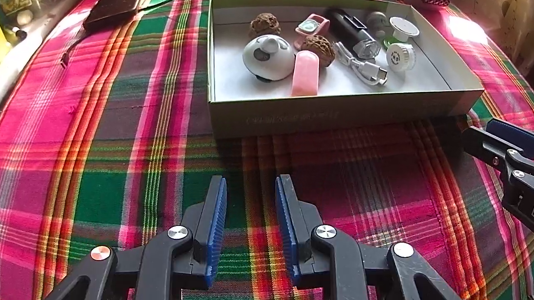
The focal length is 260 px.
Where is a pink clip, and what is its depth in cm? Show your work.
Position in the image: (305, 73)
Edge pixels: (293, 73), (319, 75)
Apparent span = sqrt((319 - 293)**2 + (75 - 73)**2) = 26 px
True span ~ 1.8 cm
Depth = focal length * true span / apparent span = 260 * 1.8 / 26 = 18.0 cm
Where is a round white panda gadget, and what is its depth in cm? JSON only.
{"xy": [267, 56], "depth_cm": 19.3}
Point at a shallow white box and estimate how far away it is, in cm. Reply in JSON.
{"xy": [332, 117], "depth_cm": 15.9}
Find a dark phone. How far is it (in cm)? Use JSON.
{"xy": [116, 5], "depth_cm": 28.0}
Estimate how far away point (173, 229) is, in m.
0.078
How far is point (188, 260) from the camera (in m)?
0.069
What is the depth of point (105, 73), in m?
0.214
